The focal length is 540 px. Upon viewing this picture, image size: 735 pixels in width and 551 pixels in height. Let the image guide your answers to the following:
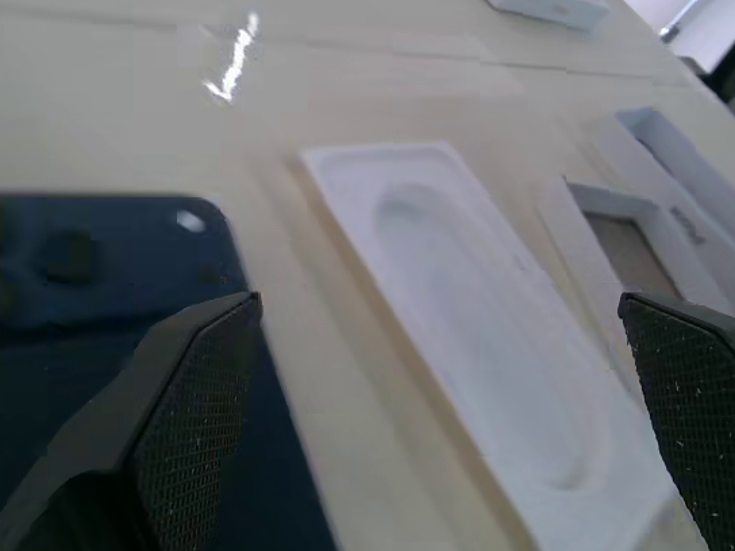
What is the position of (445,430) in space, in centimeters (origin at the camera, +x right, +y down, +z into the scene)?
(2.5, 4.9, 16.9)

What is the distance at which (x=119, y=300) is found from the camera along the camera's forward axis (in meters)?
0.135

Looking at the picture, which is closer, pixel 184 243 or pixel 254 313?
pixel 254 313

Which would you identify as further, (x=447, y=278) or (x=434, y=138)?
(x=434, y=138)

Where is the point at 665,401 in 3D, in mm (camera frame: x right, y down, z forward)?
(49, 21, 85)

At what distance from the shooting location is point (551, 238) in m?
0.265

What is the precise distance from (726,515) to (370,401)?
0.344ft

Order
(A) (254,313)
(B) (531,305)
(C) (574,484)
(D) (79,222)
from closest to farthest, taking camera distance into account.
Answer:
(A) (254,313) → (D) (79,222) → (C) (574,484) → (B) (531,305)

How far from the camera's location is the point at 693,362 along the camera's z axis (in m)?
0.077

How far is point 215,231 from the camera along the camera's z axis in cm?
16.0

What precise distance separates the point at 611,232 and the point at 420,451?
202mm

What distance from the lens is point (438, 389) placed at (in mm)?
177

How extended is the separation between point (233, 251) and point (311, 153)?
7.1 cm

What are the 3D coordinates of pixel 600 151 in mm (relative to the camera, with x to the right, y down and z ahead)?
(164, -87, 366)

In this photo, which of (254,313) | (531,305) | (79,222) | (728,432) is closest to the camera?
(728,432)

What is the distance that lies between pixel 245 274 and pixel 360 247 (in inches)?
2.07

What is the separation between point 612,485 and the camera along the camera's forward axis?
187 millimetres

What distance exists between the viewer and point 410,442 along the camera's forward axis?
0.161 metres

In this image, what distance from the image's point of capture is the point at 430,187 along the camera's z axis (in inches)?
9.40

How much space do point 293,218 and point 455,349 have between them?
7.4cm

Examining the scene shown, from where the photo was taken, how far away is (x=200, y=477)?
75mm

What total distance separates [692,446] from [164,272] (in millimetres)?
125
